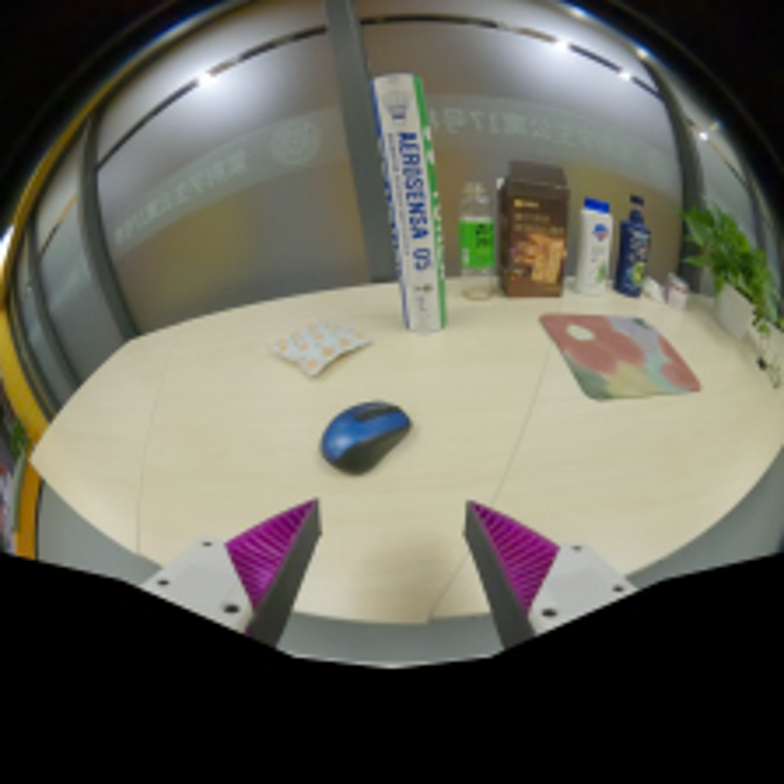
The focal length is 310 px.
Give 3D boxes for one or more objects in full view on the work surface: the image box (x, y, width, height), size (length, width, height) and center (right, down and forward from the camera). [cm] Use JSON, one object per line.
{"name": "blue computer mouse", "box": [322, 402, 91, 74], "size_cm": [8.0, 4.6, 3.9], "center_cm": [-2.4, 4.5, 28.3]}

